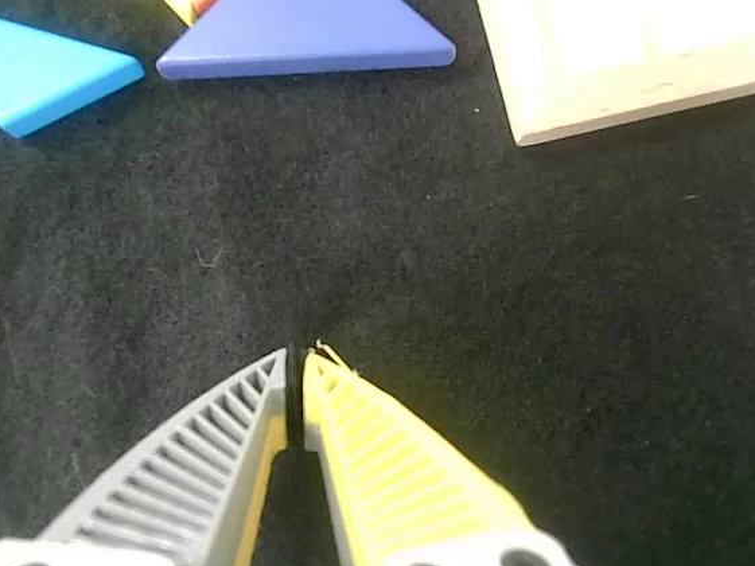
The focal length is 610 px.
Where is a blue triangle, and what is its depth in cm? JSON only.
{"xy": [35, 65], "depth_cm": 14.1}
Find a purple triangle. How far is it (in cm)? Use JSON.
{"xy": [308, 26], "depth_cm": 13.4}
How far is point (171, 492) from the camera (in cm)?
8.9
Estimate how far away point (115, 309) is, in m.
0.14
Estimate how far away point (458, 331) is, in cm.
13.4
